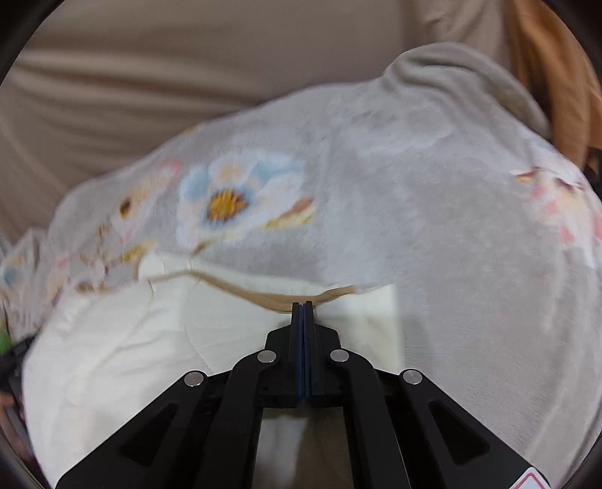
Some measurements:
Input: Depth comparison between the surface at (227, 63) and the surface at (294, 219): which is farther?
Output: The surface at (227, 63).
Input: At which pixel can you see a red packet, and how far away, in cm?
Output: Not visible.
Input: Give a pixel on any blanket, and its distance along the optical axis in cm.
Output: (451, 225), 18.2 cm
